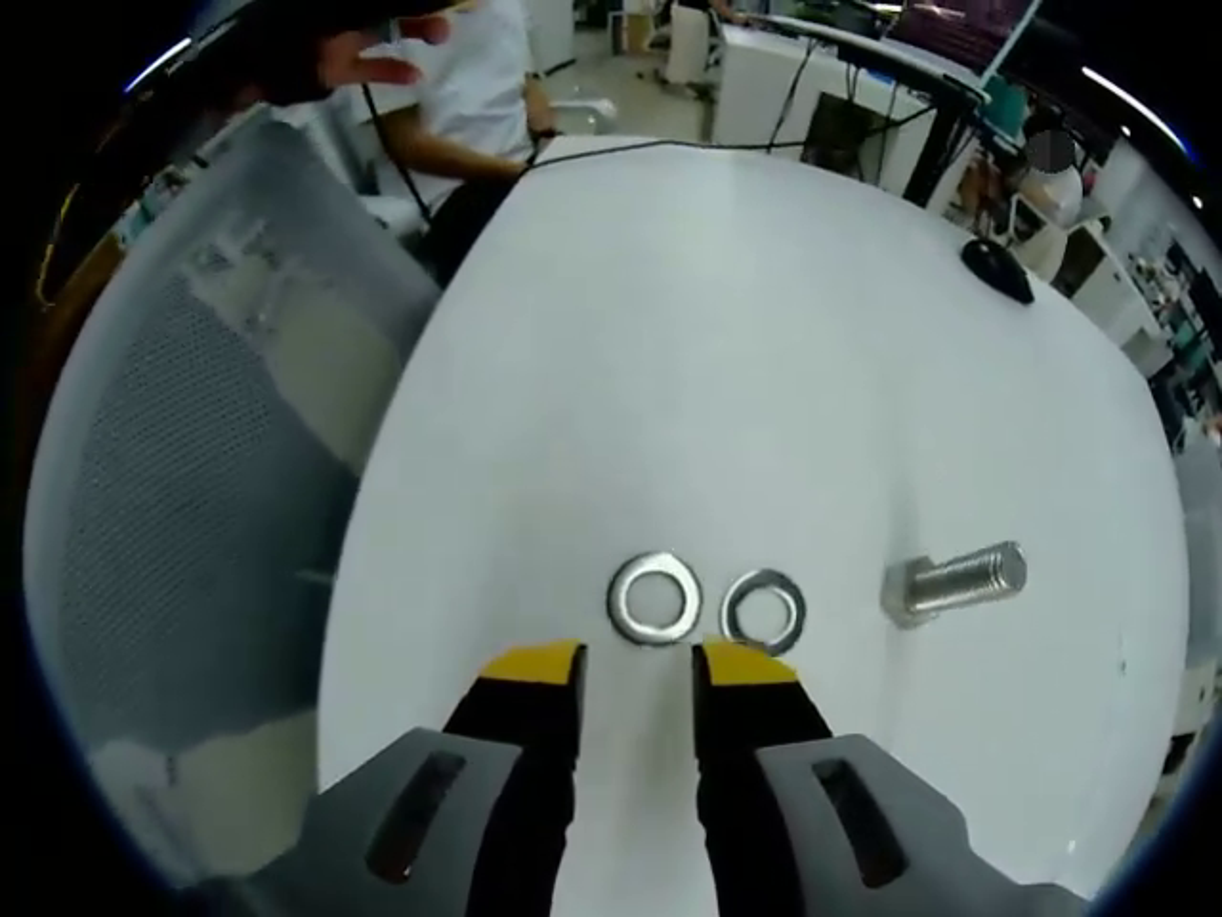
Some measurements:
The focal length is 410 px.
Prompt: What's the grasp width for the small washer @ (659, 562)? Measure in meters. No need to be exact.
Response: 0.03 m.

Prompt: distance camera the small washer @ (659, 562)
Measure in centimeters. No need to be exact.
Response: 15 cm.

